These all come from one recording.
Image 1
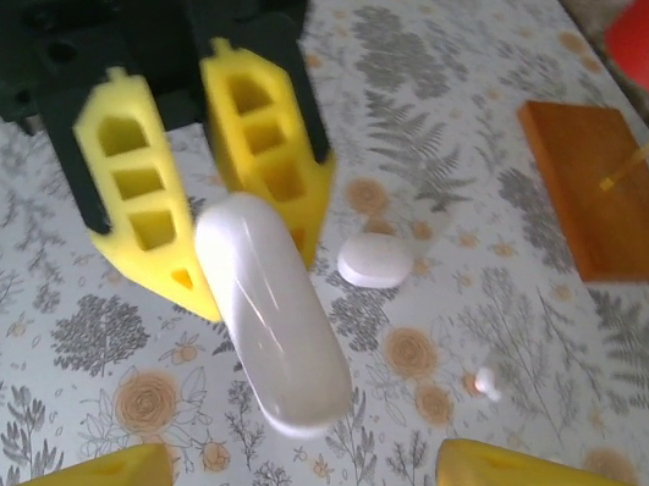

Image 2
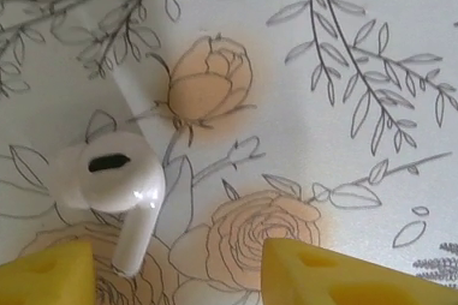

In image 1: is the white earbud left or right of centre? Right.
